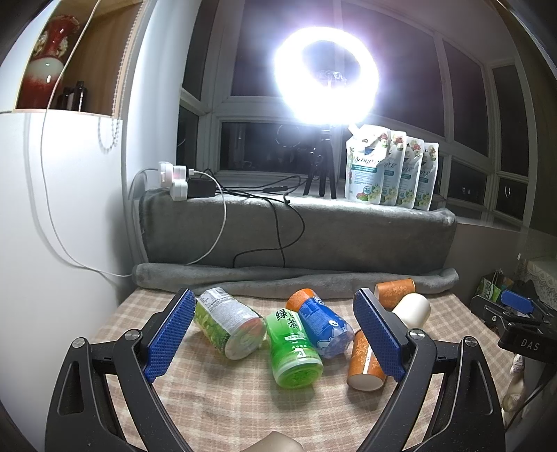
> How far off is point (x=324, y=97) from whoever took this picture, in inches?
17.2 in.
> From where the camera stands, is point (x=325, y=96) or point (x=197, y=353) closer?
Point (x=197, y=353).
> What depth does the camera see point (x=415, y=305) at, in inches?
11.8 in.
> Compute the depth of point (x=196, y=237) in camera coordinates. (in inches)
17.3 in.
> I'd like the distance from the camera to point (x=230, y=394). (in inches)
8.4 in.
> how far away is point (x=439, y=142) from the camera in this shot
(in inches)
41.4 in.
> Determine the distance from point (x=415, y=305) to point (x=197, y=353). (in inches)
14.5 in.
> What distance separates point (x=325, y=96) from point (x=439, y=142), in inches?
47.7 in.
